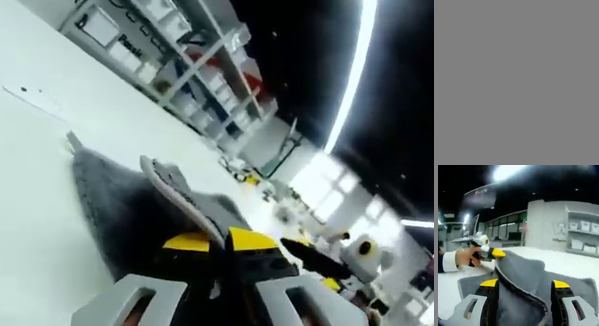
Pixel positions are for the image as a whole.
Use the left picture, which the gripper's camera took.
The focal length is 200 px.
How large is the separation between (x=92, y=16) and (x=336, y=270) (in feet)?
7.420

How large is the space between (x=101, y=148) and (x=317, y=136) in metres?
5.754

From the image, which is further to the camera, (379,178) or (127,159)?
(379,178)

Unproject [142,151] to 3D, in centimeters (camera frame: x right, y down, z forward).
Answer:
(-14.0, -1.9, 36.5)

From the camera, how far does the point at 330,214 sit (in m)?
4.753

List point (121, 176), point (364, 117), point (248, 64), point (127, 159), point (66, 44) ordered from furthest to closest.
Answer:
point (248, 64) → point (364, 117) → point (66, 44) → point (127, 159) → point (121, 176)

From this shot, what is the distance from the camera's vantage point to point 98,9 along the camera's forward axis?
1.247 m

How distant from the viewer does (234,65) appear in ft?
8.876

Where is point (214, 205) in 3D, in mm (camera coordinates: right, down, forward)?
(-6, 88, 411)

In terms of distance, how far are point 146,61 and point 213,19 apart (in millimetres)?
954

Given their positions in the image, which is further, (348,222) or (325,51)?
(348,222)

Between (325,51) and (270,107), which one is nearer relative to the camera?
(325,51)

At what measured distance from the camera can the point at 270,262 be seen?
0.078 m

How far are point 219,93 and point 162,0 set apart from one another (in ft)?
5.795

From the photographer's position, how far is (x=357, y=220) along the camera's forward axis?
14.696 feet

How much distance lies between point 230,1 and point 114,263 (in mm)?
3534

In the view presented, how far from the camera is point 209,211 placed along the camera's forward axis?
36.9cm

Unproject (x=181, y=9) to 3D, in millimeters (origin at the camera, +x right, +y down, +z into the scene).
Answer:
(-483, -1984, 2077)

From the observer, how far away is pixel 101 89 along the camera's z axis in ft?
1.411

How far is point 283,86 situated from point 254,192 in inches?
152.19

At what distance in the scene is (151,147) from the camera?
0.418 m

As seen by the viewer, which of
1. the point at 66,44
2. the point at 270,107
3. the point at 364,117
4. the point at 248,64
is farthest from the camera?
the point at 270,107

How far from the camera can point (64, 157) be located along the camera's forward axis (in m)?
0.164
